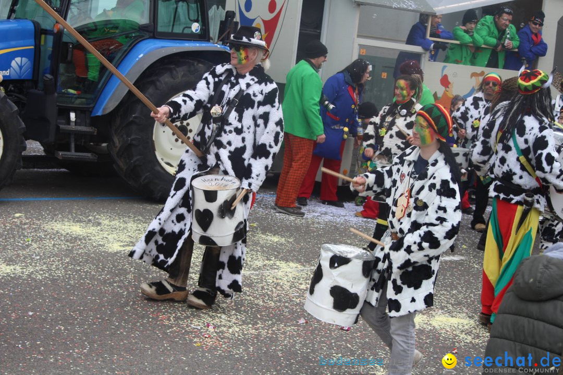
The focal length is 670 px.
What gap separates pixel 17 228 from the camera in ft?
17.8

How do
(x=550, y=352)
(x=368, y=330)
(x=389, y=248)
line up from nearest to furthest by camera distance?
(x=550, y=352)
(x=389, y=248)
(x=368, y=330)

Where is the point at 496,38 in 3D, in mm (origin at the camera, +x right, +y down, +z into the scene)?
(2997, -2074, 9391)

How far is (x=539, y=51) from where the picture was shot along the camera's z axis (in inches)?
368

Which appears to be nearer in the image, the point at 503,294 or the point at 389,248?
the point at 389,248

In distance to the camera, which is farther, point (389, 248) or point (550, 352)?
point (389, 248)

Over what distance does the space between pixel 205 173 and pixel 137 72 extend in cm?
264

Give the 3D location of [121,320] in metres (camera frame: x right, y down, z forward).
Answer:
(-0.93, 0.78, 3.94)

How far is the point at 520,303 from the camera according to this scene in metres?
2.45

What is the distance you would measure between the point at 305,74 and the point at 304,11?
1.52m

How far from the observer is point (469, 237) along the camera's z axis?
721cm

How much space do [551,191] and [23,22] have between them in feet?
16.0

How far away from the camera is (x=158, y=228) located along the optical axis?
420cm

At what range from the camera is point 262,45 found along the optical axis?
14.2 ft

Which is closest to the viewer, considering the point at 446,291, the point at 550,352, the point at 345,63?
the point at 550,352

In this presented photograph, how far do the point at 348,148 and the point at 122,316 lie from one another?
15.1ft

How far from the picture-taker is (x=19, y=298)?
405 centimetres

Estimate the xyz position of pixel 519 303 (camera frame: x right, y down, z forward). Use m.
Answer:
(0.87, 0.42, 2.46)

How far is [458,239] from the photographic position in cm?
705

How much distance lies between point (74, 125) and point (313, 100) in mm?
2457

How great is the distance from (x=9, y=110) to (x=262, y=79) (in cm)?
275

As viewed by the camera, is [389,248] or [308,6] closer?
[389,248]

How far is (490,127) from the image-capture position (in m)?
5.01
